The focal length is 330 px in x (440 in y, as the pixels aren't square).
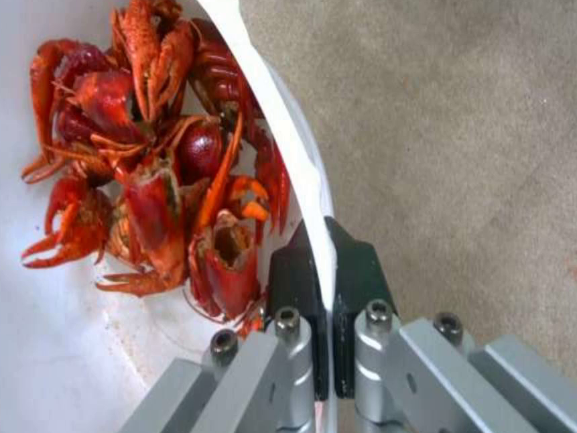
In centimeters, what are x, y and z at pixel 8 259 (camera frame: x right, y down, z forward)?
(-16.8, 1.9, 19.3)

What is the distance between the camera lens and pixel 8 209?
7.50 inches

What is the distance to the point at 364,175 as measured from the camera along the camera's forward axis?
0.715m

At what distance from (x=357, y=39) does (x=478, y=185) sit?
33.1 centimetres

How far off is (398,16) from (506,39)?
0.197m

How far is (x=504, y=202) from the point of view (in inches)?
24.14

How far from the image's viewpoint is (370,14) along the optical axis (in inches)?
26.43

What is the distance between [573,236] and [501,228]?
113 mm

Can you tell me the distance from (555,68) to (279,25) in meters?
0.546

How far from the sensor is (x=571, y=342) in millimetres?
599

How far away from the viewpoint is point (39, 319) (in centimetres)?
20.2

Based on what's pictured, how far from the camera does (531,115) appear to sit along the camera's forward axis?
582 mm

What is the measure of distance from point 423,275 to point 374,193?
0.543 ft

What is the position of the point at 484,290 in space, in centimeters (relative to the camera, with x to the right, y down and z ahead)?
(39.2, 11.1, 64.5)

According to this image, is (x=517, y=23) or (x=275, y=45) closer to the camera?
(x=517, y=23)

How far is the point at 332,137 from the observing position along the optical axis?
0.734m

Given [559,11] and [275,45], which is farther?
[275,45]

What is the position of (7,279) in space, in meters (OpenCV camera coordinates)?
(-0.168, 0.028, 0.194)

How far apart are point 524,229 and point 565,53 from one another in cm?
23.9

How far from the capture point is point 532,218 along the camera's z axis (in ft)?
1.965

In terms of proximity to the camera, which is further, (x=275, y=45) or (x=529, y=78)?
(x=275, y=45)
